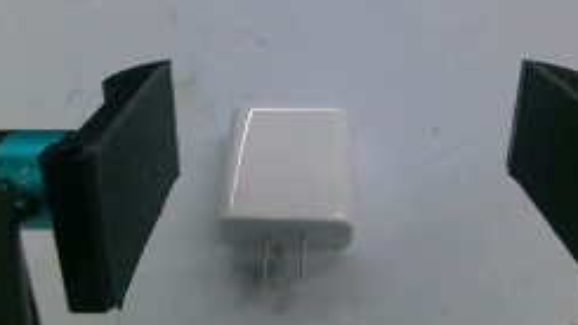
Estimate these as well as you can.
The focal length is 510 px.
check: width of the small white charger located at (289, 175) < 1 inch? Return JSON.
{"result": false}
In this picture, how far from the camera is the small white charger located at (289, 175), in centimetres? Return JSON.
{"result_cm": 18.2}
